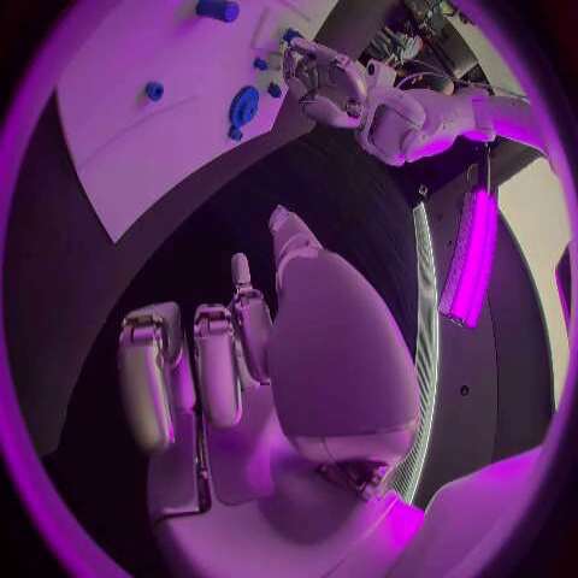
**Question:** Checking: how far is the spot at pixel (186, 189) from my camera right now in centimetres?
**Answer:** about 25 centimetres

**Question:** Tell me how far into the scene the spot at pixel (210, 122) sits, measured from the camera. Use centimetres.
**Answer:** about 17 centimetres

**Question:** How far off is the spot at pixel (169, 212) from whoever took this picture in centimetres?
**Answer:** about 24 centimetres

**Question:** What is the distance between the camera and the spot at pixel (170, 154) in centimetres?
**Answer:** about 15 centimetres

